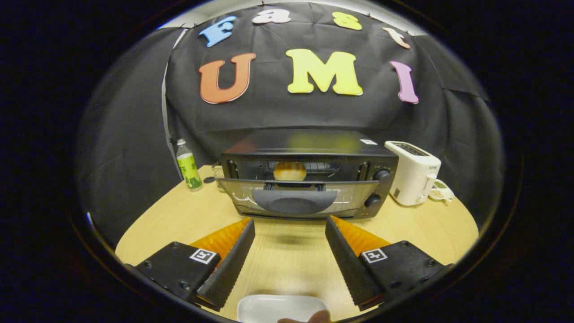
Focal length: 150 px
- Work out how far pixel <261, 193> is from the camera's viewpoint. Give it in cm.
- Roughly 17.7 cm
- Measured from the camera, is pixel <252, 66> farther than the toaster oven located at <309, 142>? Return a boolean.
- True
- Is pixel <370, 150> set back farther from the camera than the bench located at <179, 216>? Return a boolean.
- False
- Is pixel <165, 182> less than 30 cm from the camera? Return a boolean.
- False
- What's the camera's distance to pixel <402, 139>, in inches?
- Roughly 23.6 in
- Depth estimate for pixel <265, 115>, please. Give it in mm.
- Roughly 582 mm
